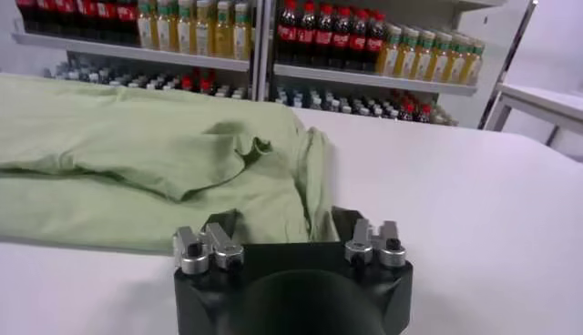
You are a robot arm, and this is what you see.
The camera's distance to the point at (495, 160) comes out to 40.2 centimetres.
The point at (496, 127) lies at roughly 116.0 centimetres from the camera.
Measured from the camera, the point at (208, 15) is 116.8 centimetres away.
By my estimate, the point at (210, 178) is 27.7 centimetres from the camera.
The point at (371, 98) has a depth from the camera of 154.3 centimetres.
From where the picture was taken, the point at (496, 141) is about 47.3 centimetres away.
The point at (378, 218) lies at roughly 25.3 centimetres from the camera.
